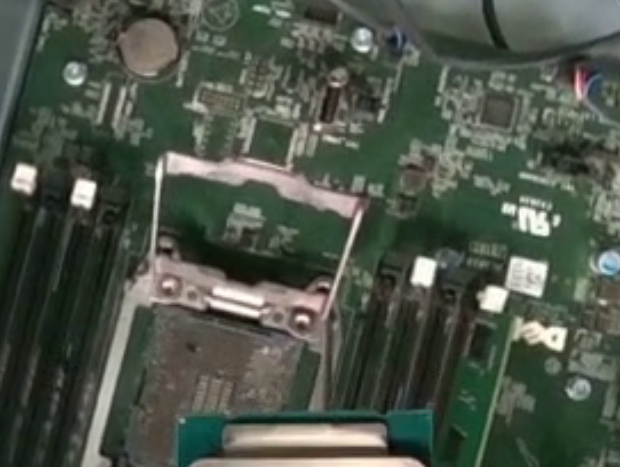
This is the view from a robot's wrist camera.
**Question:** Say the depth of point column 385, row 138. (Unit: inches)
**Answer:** 12 inches

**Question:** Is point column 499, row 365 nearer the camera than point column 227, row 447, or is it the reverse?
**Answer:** point column 227, row 447

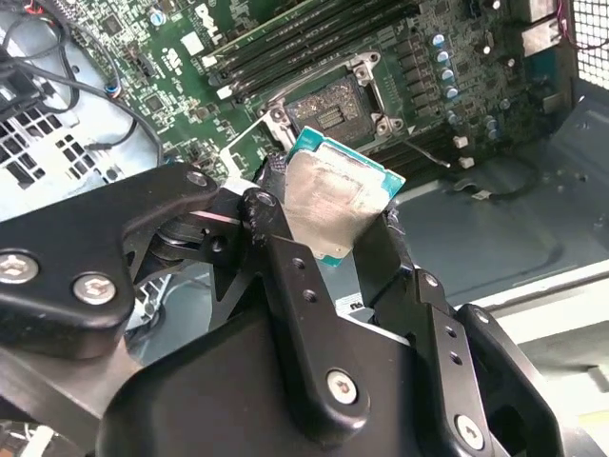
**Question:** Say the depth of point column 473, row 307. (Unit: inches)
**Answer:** 4 inches

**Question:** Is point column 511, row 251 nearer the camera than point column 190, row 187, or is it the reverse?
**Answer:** point column 190, row 187

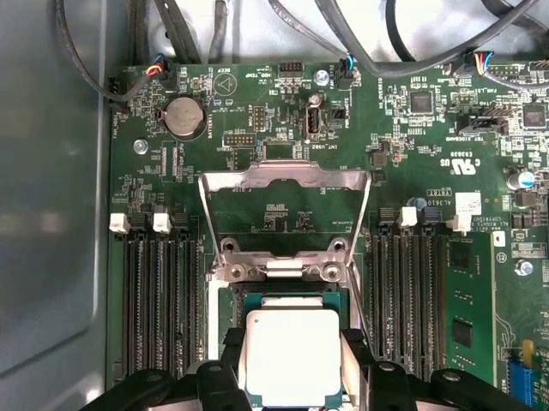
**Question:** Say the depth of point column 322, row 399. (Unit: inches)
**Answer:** 6 inches

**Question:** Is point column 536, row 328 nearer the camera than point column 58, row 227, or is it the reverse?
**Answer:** point column 58, row 227

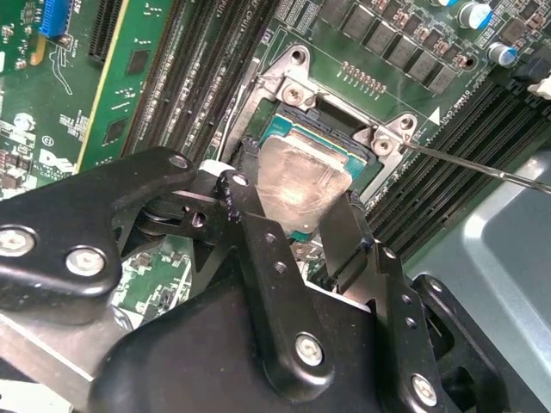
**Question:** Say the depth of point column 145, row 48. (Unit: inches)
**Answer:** 5 inches

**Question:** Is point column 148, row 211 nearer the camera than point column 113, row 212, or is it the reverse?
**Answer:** point column 113, row 212

